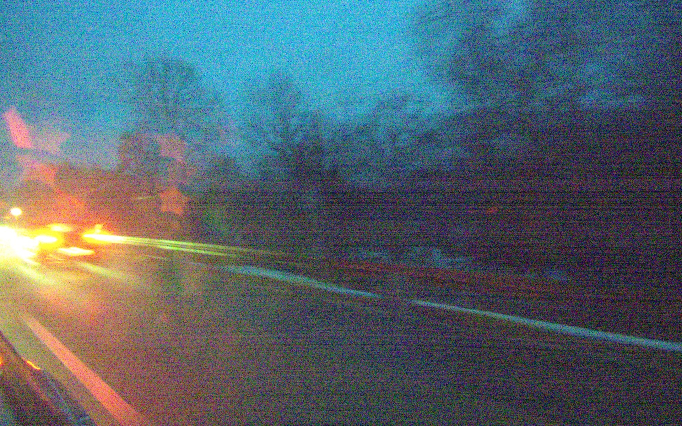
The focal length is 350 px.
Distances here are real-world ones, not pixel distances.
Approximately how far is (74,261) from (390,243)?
55.9 feet

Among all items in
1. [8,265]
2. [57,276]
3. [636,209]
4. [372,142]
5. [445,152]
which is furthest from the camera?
[372,142]

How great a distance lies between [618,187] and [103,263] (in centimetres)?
2424

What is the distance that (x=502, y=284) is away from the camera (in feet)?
75.0

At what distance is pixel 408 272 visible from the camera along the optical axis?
82.1 ft

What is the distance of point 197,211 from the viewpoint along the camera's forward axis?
45513 mm

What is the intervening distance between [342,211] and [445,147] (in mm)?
13682

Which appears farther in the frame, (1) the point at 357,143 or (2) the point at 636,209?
(1) the point at 357,143

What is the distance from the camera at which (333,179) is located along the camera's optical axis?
34244 millimetres

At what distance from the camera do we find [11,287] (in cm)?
822

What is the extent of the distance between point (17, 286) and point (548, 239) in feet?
70.0

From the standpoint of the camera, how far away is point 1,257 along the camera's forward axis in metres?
15.0

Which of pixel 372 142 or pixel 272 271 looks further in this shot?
pixel 372 142

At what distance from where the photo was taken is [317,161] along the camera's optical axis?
33.5m

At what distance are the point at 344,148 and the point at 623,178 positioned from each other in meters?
19.7

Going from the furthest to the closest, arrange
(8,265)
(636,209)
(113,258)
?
(636,209) → (8,265) → (113,258)

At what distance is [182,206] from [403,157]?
1106 inches

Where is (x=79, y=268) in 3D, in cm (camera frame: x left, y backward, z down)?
(614, -849, 133)

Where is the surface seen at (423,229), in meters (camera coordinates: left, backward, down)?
(-5.82, -23.38, 1.11)

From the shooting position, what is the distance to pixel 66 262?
8373 millimetres

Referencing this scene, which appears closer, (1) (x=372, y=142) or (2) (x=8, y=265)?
(2) (x=8, y=265)

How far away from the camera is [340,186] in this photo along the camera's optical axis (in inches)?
1324

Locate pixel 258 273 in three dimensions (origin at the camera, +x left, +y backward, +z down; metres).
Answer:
(5.45, -25.01, 4.24)
